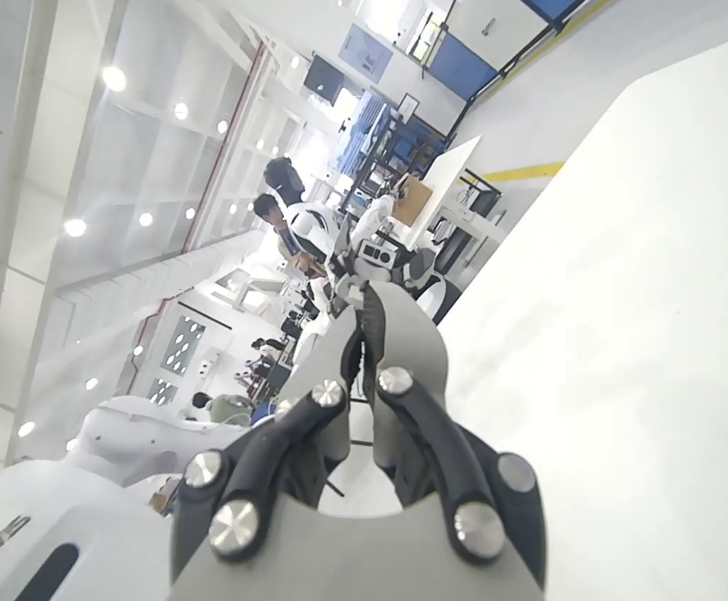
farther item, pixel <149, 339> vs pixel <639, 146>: pixel <149, 339>
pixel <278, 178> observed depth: 183cm
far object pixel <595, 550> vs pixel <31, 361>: pixel <31, 361>
